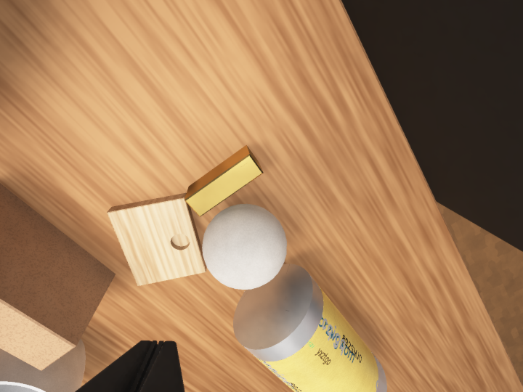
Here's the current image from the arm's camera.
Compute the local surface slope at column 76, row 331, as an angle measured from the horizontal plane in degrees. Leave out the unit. 90
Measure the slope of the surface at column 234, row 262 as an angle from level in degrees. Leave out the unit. 22
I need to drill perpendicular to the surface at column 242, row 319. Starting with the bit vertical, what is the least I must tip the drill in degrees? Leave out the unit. 90
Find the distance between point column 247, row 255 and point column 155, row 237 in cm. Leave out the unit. 7.7
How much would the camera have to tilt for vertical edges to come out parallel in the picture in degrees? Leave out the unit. 66
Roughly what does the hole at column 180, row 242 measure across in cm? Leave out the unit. 1.4
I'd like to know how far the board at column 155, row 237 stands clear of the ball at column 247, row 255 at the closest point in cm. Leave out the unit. 1.1
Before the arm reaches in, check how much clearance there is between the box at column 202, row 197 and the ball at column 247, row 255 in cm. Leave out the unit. 0.6
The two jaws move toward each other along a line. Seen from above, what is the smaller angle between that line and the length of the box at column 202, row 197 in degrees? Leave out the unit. 35
